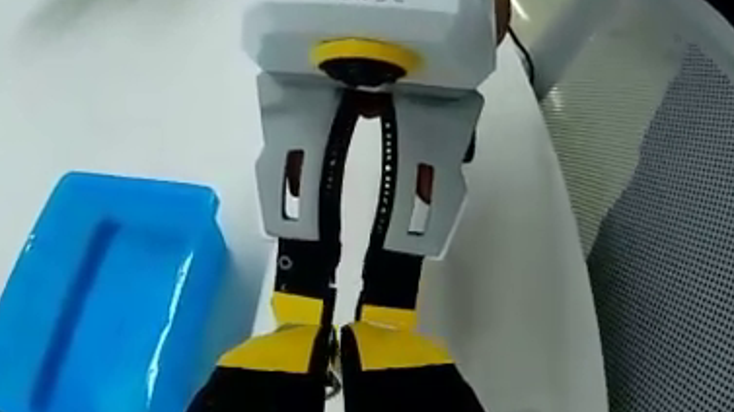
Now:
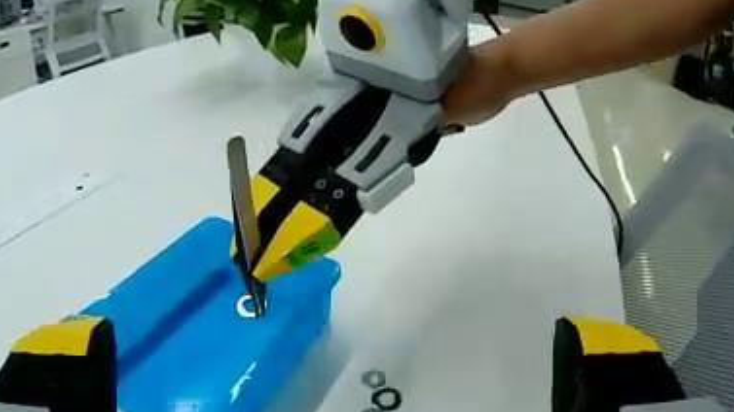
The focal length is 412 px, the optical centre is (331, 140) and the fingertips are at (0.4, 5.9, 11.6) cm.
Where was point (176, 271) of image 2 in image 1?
[55, 255]
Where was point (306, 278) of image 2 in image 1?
[183, 210]
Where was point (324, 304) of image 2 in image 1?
[214, 233]
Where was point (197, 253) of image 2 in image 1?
[68, 224]
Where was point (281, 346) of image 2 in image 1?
[189, 294]
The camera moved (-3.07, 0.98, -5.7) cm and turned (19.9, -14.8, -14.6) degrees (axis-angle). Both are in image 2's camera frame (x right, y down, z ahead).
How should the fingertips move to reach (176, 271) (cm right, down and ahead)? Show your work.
Same point in image 1: (55, 255)
Lens distortion: too large to triangulate
Estimated depth ≈ 28.6 cm
Right of the camera ≈ -11.8 cm
Down from the camera ≈ 10.0 cm
From the fingertips = (right, down, depth) − fingertips = (-11.8, 10.0, 28.6) − (0.4, 5.9, 11.6) = (-12.2, 4.1, 17.0) cm
Between the fingers? no
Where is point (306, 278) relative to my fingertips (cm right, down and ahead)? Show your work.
Same point in image 1: (183, 210)
Lens distortion: too large to triangulate
Estimated depth ≈ 28.7 cm
Right of the camera ≈ -1.8 cm
Down from the camera ≈ 10.1 cm
From the fingertips = (right, down, depth) − fingertips = (-1.8, 10.1, 28.7) − (0.4, 5.9, 11.6) = (-2.2, 4.2, 17.1) cm
Between the fingers? no
